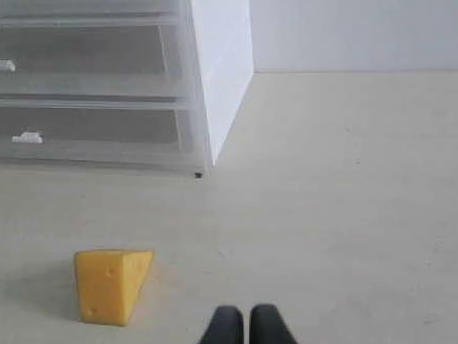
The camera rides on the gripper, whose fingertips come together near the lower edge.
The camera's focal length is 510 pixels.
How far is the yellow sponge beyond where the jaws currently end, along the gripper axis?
Looks like 19.8 centimeters.
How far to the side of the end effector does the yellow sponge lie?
Best guess: 8.8 centimeters left.
